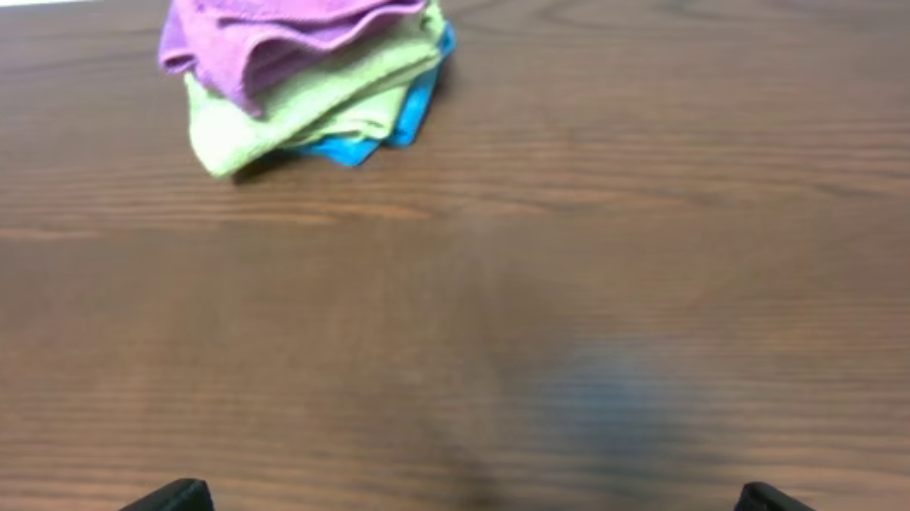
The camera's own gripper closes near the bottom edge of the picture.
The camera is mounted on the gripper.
**Question:** Are the gripper fingertips closer than 24 cm to the purple cloth near (x=246, y=42)?
Options: No | Yes
**Answer:** No

